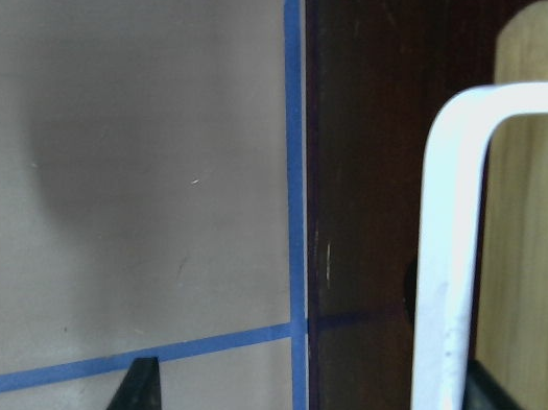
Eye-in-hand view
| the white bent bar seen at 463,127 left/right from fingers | Right by 4cm |
